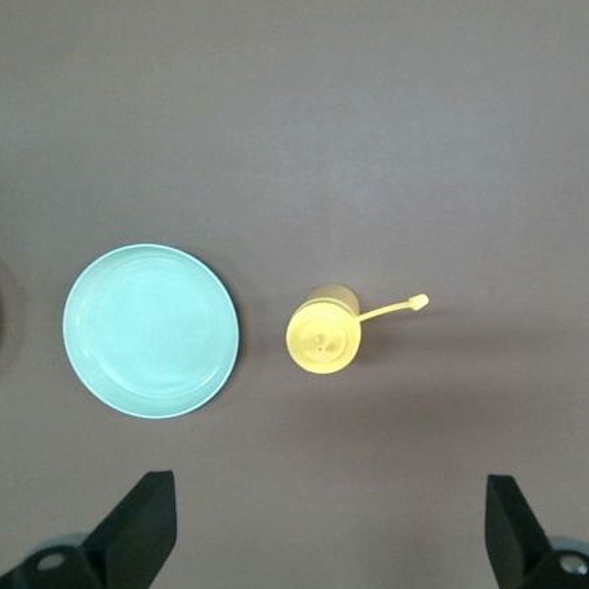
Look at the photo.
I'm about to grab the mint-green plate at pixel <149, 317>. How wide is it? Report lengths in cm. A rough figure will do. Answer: The mint-green plate at pixel <149, 317>: about 20 centimeters.
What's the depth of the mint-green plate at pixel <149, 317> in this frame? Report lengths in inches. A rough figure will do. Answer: Somewhere near 24 inches.
